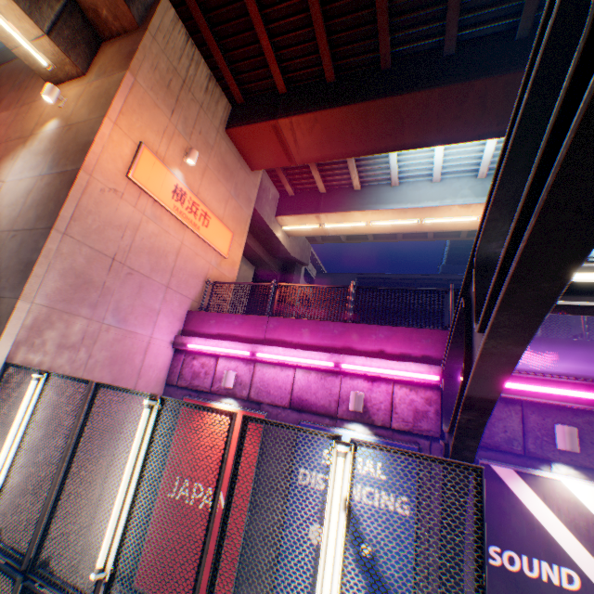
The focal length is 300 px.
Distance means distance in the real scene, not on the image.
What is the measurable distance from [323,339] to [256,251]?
1049 cm

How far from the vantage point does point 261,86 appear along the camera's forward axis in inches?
428

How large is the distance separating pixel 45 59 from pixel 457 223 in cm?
1558

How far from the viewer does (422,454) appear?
2.75m

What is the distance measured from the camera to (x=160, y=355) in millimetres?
8648

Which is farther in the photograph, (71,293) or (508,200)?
(71,293)

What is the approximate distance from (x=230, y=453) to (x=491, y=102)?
11879 millimetres

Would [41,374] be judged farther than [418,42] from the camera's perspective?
No

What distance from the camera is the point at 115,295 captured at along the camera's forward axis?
730 centimetres

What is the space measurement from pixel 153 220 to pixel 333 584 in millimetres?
8467

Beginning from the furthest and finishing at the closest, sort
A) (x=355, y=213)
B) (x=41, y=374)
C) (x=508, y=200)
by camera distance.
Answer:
1. (x=355, y=213)
2. (x=41, y=374)
3. (x=508, y=200)

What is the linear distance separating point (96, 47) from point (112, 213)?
5.27m

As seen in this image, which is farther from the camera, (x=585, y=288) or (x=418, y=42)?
(x=418, y=42)

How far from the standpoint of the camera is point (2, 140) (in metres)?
8.66

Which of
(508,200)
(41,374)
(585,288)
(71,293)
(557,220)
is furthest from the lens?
(71,293)

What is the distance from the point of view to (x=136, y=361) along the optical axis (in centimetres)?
794

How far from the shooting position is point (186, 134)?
9219 millimetres

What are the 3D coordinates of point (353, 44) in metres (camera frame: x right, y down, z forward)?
(1.71, -7.72, 9.07)

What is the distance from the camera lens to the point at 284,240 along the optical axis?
674 inches

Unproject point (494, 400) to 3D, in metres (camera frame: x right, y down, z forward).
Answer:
(1.98, 1.04, 2.97)

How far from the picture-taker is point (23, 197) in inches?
273

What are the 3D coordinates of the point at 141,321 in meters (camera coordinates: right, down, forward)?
(-4.20, 0.66, 8.02)

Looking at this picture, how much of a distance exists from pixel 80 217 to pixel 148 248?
1.81 m
